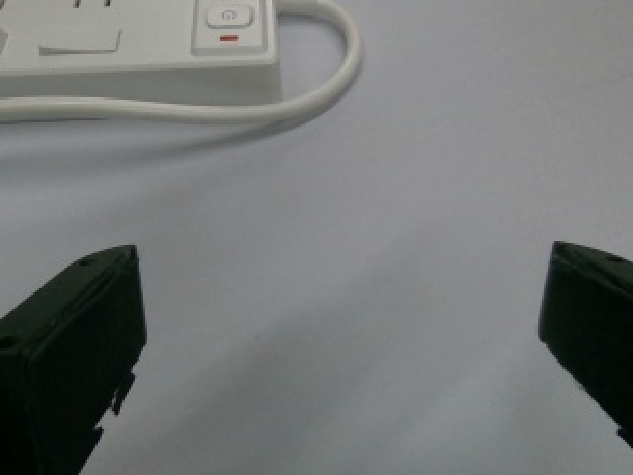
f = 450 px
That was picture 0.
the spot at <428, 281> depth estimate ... 153 millimeters.
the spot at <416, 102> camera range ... 197 millimeters.
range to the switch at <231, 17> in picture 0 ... 179 millimeters.
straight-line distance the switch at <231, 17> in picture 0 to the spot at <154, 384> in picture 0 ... 141 millimeters.
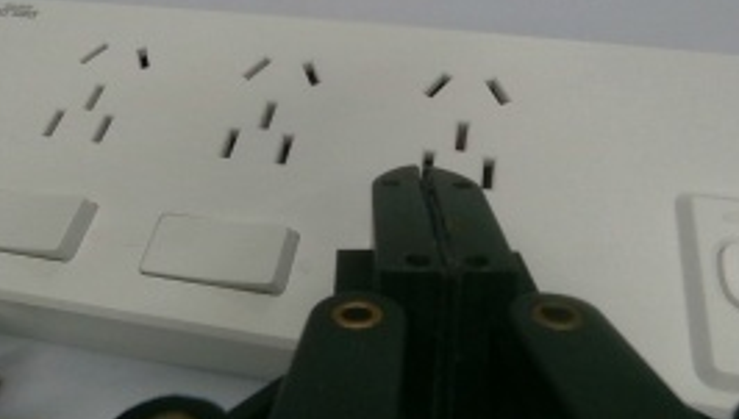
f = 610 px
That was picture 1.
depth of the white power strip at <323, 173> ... 129 millimeters.
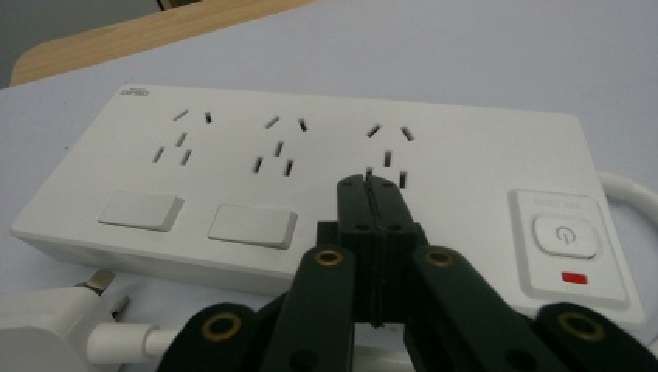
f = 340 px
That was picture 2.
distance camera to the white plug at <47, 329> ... 91 millimeters.
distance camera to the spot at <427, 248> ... 75 millimeters.
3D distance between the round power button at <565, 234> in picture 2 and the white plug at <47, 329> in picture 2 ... 155 millimeters.
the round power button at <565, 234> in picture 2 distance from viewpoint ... 107 millimeters.
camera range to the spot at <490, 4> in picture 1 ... 192 millimeters.
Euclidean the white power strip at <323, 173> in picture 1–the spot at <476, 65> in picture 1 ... 47 millimeters.
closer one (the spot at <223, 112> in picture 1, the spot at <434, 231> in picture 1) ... The spot at <434, 231> in picture 1.
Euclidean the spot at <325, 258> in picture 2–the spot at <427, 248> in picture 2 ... 23 millimeters.
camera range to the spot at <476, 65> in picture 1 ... 144 millimeters.
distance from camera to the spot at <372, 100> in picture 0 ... 196 millimeters.
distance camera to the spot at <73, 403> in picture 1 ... 130 millimeters.
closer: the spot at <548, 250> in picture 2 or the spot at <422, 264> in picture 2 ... The spot at <422, 264> in picture 2.
